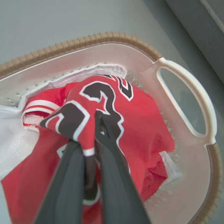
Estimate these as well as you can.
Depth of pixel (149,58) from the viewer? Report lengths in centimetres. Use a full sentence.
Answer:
Along the camera's viewing axis, pixel (149,58) is 19.4 cm out.
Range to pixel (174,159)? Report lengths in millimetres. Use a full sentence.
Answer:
In camera coordinates, pixel (174,159) has a depth of 234 mm.
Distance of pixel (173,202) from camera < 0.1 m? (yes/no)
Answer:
no
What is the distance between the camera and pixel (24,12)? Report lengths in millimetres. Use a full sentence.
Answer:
The z-distance from the camera to pixel (24,12) is 289 mm.
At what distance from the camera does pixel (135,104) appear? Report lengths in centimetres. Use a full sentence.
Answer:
The depth of pixel (135,104) is 15.8 cm.
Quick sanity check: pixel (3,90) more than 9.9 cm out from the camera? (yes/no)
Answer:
yes
